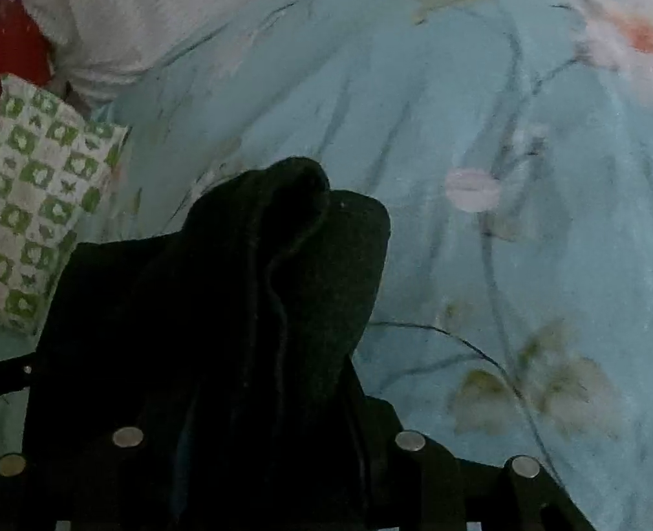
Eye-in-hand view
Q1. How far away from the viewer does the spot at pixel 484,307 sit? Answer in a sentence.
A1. The spot at pixel 484,307 lies at roughly 0.181 m from the camera.

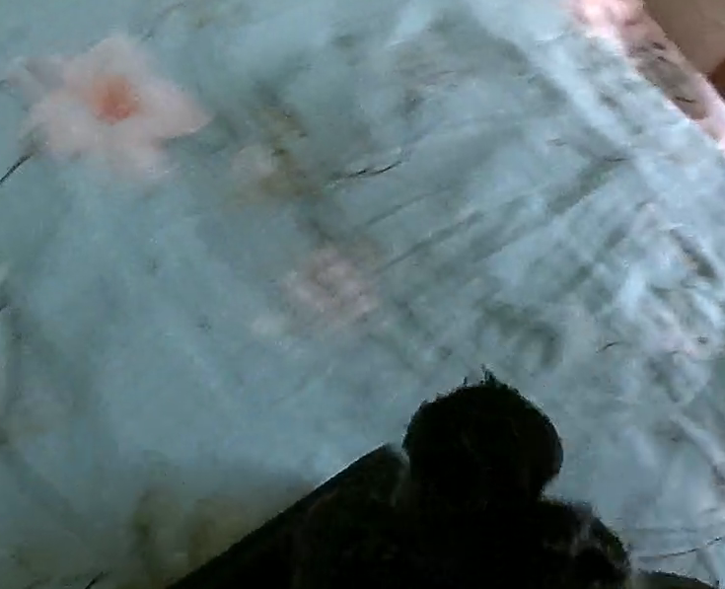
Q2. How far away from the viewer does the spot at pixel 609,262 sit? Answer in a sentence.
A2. The spot at pixel 609,262 lies at roughly 0.418 m from the camera.

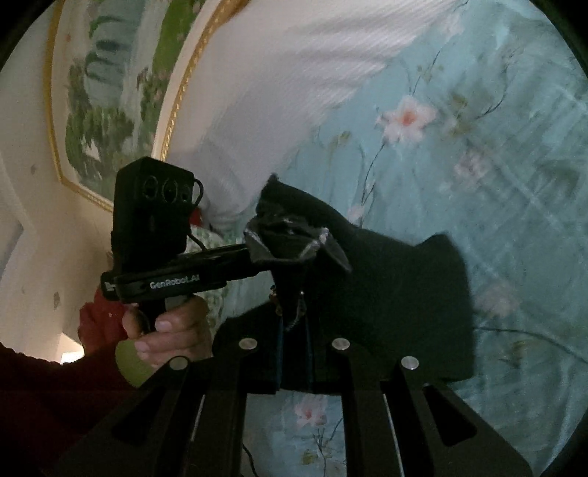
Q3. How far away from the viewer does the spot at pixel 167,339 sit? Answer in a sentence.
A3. The spot at pixel 167,339 lies at roughly 0.140 m from the camera.

